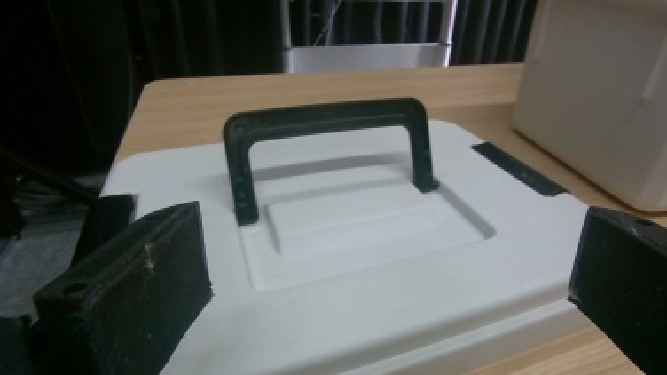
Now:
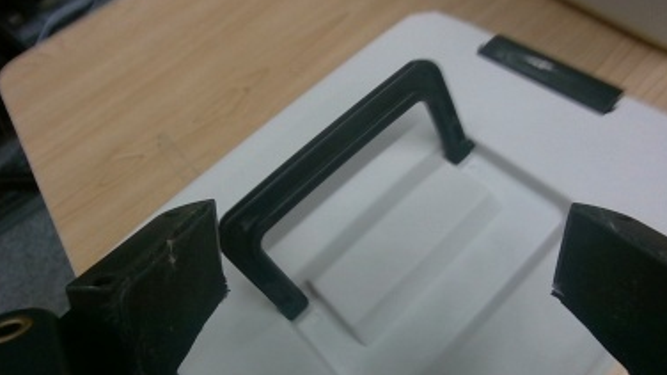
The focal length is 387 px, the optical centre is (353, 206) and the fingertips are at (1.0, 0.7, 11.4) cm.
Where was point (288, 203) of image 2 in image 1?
[282, 131]
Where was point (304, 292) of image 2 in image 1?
[259, 210]
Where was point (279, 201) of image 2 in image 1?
[275, 124]
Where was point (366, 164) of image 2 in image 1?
[352, 168]
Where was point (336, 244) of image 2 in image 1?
[300, 194]
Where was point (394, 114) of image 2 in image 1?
[380, 121]
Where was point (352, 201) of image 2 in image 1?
[328, 180]
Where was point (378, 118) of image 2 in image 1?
[366, 114]
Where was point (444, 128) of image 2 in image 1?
[416, 158]
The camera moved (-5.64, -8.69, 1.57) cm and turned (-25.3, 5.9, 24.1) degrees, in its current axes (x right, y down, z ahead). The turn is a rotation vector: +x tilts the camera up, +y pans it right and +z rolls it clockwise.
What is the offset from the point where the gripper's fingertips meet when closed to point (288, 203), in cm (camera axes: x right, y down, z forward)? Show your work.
In image 1: (282, 131)
Lens distortion: small
Without the rotation = (282, 131) rotated by (25.3, -5.9, -24.1) degrees = (151, -20)
Parallax in y = -20 - 203 = -223 px
Pixels from centre = -20 - 206 = -226 px
Depth = (focal length * move down - pixels from centre * move ahead) / parallax = (387 * (-8.69) - (-226) * 1.57) / (-223) = (-3363.03 - (-354.82)) / (-223) = -3008.21 / (-223) = 13.5 cm
Right of the camera = (x - centre x) * depth / focal length = (288 - 353) * 13.5 / 387 = -2.3 cm
Down from the camera = (y - centre y) * depth / focal length = (203 - 206) * 13.5 / 387 = -0.1 cm
Offset = (right, down, depth) - fingertips = (-2.3, -0.1, 13.5) - (1.0, 0.7, 11.4) = (-3.3, -0.8, 2.1) cm
Would the fingertips close on that exact spot? no
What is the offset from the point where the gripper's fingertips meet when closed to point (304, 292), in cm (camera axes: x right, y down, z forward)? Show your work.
In image 1: (259, 210)
Lens distortion: small
Without the rotation = (259, 210) rotated by (25.3, -5.9, -24.1) degrees = (180, 85)
Parallax in y = 85 - 292 = -207 px
Pixels from centre = 85 - 206 = -121 px
Depth = (focal length * move down - pixels from centre * move ahead) / parallax = (387 * (-8.69) - (-121) * 1.57) / (-207) = (-3363.03 - (-189.97)) / (-207) = -3173.06 / (-207) = 15.3 cm
Right of the camera = (x - centre x) * depth / focal length = (304 - 353) * 15.3 / 387 = -1.9 cm
Down from the camera = (y - centre y) * depth / focal length = (292 - 206) * 15.3 / 387 = 3.4 cm
Offset = (right, down, depth) - fingertips = (-1.9, 3.4, 15.3) - (1.0, 0.7, 11.4) = (-2.9, 2.7, 3.9) cm
Would the fingertips close on that exact spot? no
